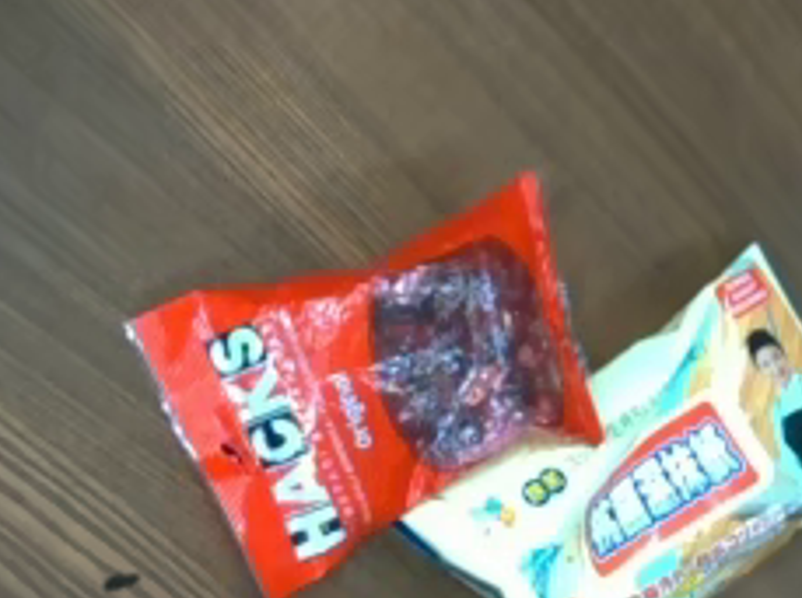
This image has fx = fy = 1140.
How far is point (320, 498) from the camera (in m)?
0.414
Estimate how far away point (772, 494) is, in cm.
48.8
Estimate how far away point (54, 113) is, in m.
0.387
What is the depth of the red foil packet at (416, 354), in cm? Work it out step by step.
True size ≈ 15.5 cm
Opposite edges: (200, 463), (560, 283)
Size in the image = √((560 − 200)² + (463 − 283)²) = 402 px
Depth = focal length × true size ÷ size in the image = 1140 × 15.5 ÷ 402 = 44.0 cm
